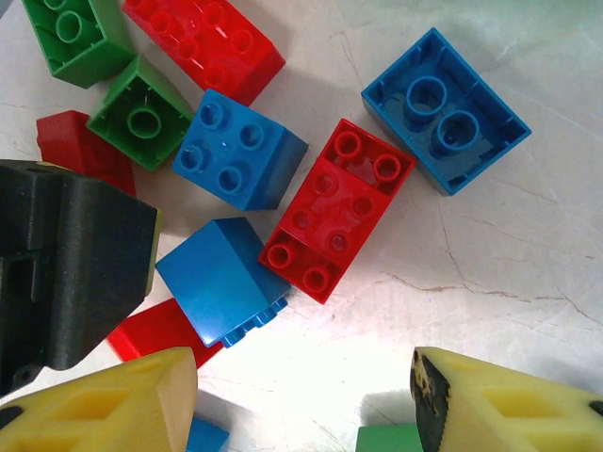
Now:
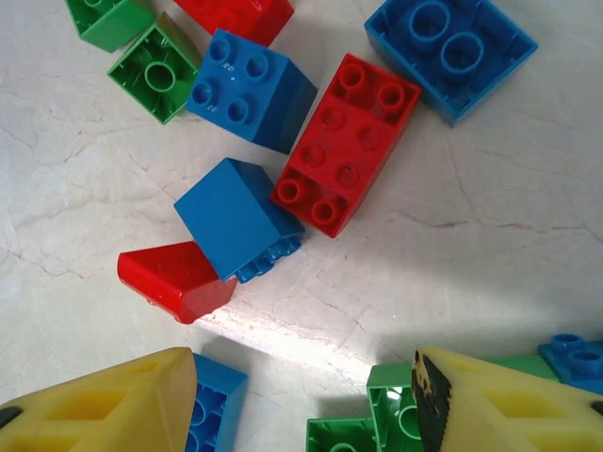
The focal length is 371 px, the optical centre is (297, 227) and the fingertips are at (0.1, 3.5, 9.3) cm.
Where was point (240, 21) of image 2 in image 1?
[230, 75]
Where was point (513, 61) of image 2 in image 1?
[508, 144]
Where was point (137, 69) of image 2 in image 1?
[118, 115]
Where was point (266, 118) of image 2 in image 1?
[258, 187]
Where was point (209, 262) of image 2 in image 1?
[192, 324]
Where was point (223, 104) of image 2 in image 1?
[214, 171]
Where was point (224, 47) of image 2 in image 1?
[217, 113]
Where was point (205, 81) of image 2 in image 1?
[195, 144]
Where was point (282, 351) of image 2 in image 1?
[265, 408]
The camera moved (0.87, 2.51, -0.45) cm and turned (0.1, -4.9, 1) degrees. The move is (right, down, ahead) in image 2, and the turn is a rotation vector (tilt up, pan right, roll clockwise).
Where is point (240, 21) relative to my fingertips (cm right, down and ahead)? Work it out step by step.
Same point in image 1: (230, 75)
Lens distortion: small
Corrected for the turn = (230, 75) rotated by (-0.1, 4.9, -1) degrees = (260, 78)
Disparity in y = 78 - 21 = 57 px
Pixels from centre = 78 - 227 = -149 px
Depth = (focal length × move down - pixels from centre × move ahead) / disparity = (371 × 2.51 - (-149) × (-0.45)) / 57 = (931.21 - 67.05) / 57 = 864.16 / 57 = 15.2 cm
Right of the camera = (x - centre x) × depth / focal length = (240 - 297) × 15.2 / 371 = -2.3 cm
Down from the camera = (y - centre y) × depth / focal length = (21 - 227) × 15.2 / 371 = -8.4 cm
Offset = (right, down, depth) - fingertips = (-2.3, -8.4, 15.2) - (0.1, 3.5, 9.3) = (-2.4, -11.9, 5.9) cm
Between the fingers? no
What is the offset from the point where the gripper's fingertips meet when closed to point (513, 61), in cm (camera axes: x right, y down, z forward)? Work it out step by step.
Same point in image 1: (508, 144)
Lens distortion: small
Corrected for the turn = (508, 144) rotated by (-0.1, 4.9, -1) degrees = (551, 136)
Disparity in y = 136 - 61 = 75 px
Pixels from centre = 136 - 227 = -91 px
Depth = (focal length × move down - pixels from centre × move ahead) / disparity = (371 × 2.51 - (-91) × (-0.45)) / 75 = (931.21 - 40.95) / 75 = 890.26 / 75 = 11.9 cm
Right of the camera = (x - centre x) × depth / focal length = (513 - 297) × 11.9 / 371 = 6.9 cm
Down from the camera = (y - centre y) × depth / focal length = (61 - 227) × 11.9 / 371 = -5.3 cm
Offset = (right, down, depth) - fingertips = (6.9, -5.3, 11.9) - (0.1, 3.5, 9.3) = (6.8, -8.8, 2.6) cm
Between the fingers? no
